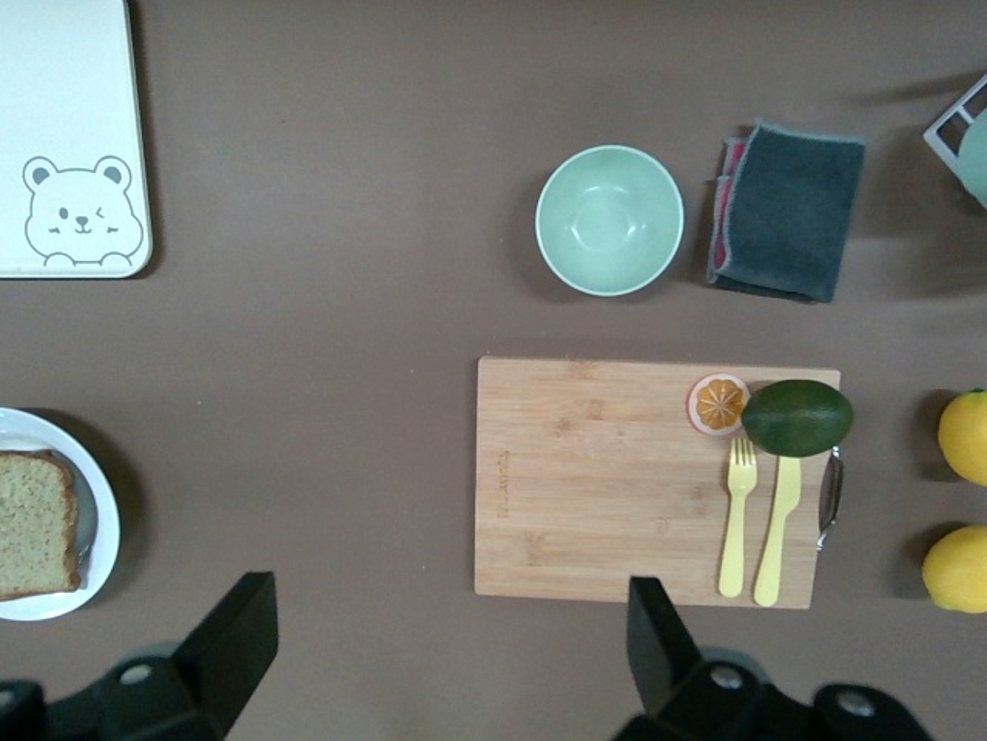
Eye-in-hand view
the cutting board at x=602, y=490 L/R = right
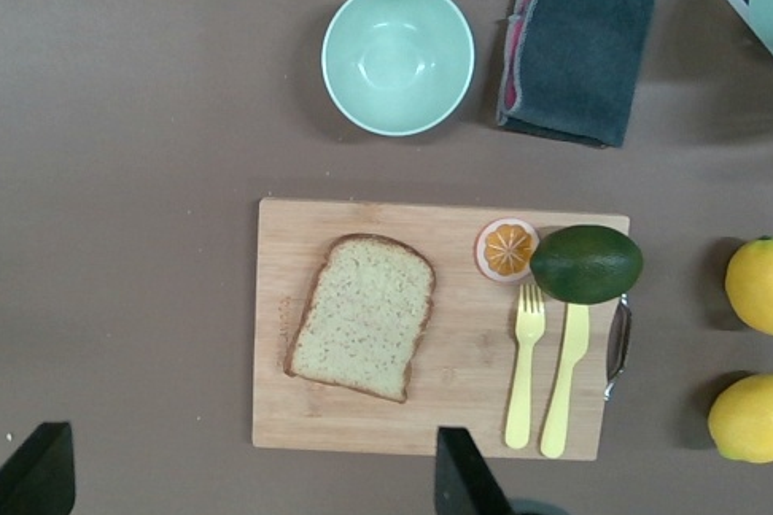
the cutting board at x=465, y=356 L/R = right
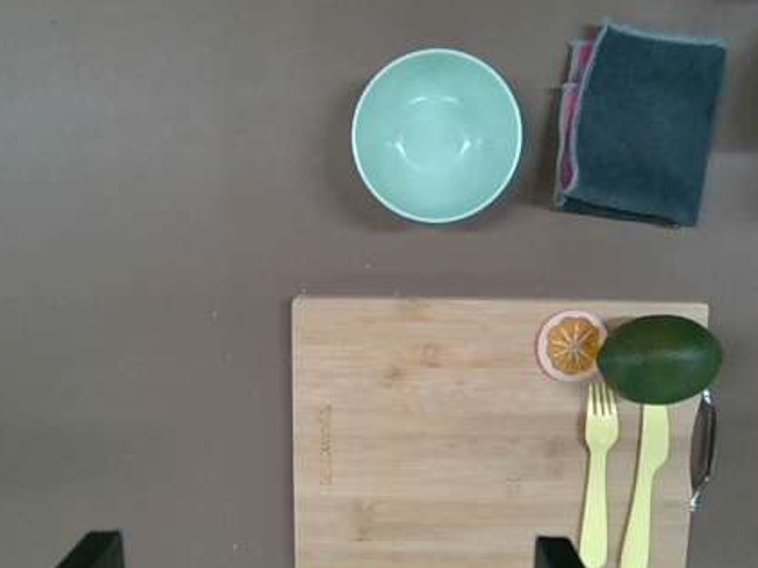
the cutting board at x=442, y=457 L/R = right
